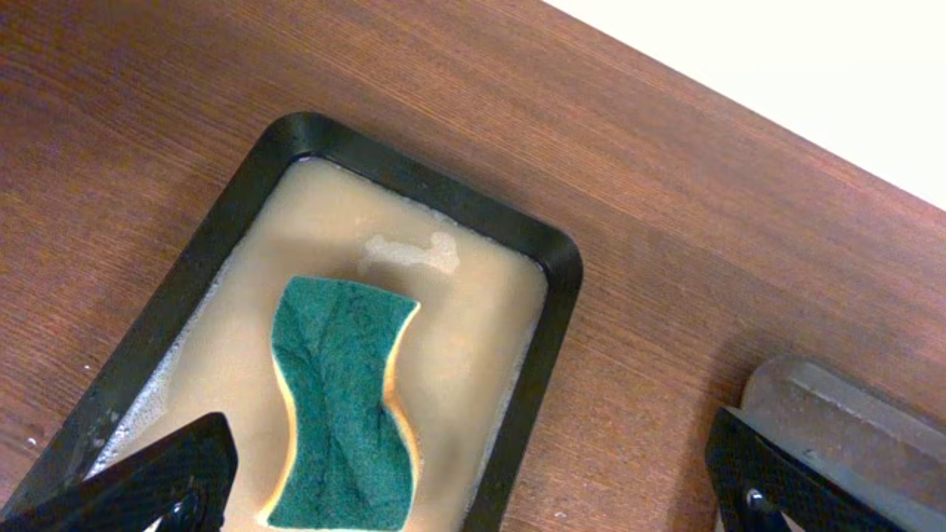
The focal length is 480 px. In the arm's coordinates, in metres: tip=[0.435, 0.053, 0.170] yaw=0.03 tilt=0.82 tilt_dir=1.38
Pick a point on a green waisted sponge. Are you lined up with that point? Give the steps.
Green waisted sponge: pixel (352, 460)
Going straight down, the gripper lands at: (402, 435)
Error right in the picture ≈ -0.022 m
Error up in the picture ≈ -0.011 m
Picture right, in the arm's axes = (cos(yaw), sin(yaw)) = (cos(0.03), sin(0.03)) = (1.000, 0.030)
Picture up, in the arm's axes = (-sin(yaw), cos(yaw)) = (-0.030, 1.000)
Move = error right * picture right + error up * picture up = -0.022 * (1.000, 0.030) + (-0.011) * (-0.030, 1.000) = (-0.022, -0.012) m
Target = tip + move = (0.435, 0.053) + (-0.022, -0.012) = (0.413, 0.041) m
Distance to move = sqrt((-0.022)^2 + (-0.012)^2) = 0.025 m
Lined up (within 0.02 m)? 0.025 >= 0.02, so no
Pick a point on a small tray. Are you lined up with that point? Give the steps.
Small tray: pixel (303, 135)
Going straight down, the gripper lands at: (402, 435)
Error right in the picture ≈ -0.065 m
Error up in the picture ≈ 0.163 m
Picture right, in the arm's axes = (cos(yaw), sin(yaw)) = (cos(0.03), sin(0.03)) = (1.000, 0.030)
Picture up, in the arm's axes = (-sin(yaw), cos(yaw)) = (-0.030, 1.000)
Move = error right * picture right + error up * picture up = -0.065 * (1.000, 0.030) + 0.163 * (-0.030, 1.000) = (-0.070, 0.161) m
Target = tip + move = (0.435, 0.053) + (-0.070, 0.161) = (0.365, 0.214) m
Distance to move = sqrt((-0.070)^2 + 0.161^2) = 0.176 m
Lined up (within 0.02 m)? 0.176 >= 0.02, so no
